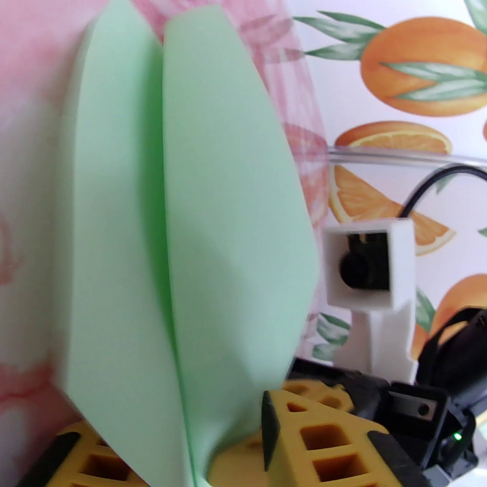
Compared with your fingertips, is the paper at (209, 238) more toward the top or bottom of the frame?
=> top
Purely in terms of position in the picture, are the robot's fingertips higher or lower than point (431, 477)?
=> higher
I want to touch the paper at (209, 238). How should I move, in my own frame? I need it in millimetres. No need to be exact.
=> right: 3, up: 48 and forward: 10
